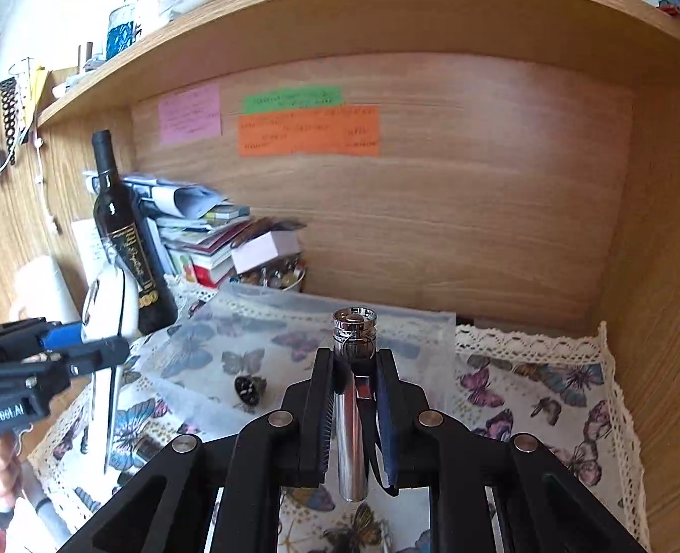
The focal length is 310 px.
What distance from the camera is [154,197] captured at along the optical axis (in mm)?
343

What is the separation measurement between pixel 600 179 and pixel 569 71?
131 millimetres

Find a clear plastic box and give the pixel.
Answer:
(309,338)

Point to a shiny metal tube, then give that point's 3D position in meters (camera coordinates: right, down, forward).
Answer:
[352,404], at (0.004, 0.046, 0.106)

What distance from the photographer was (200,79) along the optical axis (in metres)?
0.341

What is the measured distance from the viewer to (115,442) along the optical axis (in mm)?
223

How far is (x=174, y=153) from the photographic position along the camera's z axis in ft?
1.471

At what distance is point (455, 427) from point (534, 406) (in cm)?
25.4

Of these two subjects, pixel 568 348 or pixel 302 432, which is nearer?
pixel 302 432

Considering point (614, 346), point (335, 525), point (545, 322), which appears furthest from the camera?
point (545, 322)

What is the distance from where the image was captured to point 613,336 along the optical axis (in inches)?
9.76

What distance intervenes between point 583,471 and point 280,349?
0.352 meters

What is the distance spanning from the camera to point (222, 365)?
12.86 inches

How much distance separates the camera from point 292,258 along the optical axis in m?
0.438

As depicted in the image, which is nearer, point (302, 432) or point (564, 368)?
point (302, 432)

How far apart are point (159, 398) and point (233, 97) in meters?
0.396

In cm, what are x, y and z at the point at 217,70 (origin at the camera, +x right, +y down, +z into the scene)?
(-15.4, -25.4, 30.1)

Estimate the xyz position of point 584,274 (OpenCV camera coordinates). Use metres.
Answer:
(0.319, -0.005, 0.315)

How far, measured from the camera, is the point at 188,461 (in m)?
0.058
